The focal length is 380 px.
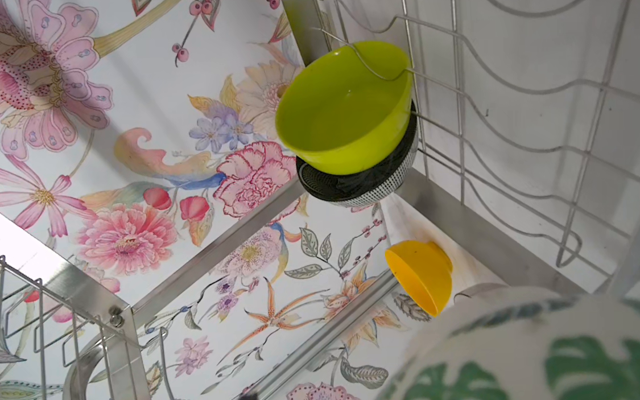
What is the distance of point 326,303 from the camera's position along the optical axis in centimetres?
83.7

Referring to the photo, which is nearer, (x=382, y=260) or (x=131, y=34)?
(x=131, y=34)

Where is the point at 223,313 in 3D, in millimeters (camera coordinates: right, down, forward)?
(-171, 186, 670)

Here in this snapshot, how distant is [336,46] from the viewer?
1.144ft

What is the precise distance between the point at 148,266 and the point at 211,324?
18.7 centimetres

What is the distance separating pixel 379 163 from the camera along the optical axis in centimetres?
29.4

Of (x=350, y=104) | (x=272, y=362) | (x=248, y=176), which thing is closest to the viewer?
(x=350, y=104)

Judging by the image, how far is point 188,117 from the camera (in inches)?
17.79

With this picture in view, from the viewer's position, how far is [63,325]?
50.7 centimetres

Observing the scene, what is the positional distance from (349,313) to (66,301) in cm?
64.9

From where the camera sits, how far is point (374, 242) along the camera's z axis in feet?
2.680

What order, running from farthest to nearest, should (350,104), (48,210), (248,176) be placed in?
1. (248,176)
2. (48,210)
3. (350,104)

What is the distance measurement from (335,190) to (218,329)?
0.480m

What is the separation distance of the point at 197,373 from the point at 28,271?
495 millimetres

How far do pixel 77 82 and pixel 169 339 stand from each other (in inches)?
16.47

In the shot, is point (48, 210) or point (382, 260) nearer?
point (48, 210)

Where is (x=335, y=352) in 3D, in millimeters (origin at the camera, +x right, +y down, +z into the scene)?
(33, 325, 871)

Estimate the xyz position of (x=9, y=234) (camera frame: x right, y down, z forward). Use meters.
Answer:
(-0.226, 0.023, 0.276)

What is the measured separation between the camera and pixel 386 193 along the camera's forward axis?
306 millimetres

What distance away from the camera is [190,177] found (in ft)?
1.630

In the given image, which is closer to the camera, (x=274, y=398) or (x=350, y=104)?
(x=350, y=104)

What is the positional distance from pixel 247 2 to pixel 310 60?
118 mm

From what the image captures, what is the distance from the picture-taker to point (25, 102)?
0.356 m
